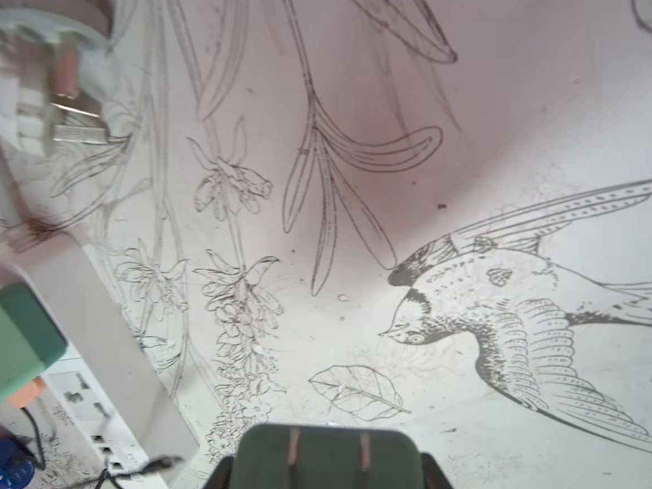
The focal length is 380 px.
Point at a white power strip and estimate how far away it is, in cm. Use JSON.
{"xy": [104, 382], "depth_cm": 20.8}
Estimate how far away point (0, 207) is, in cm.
21.1
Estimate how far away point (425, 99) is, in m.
0.121
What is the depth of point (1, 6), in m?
0.122
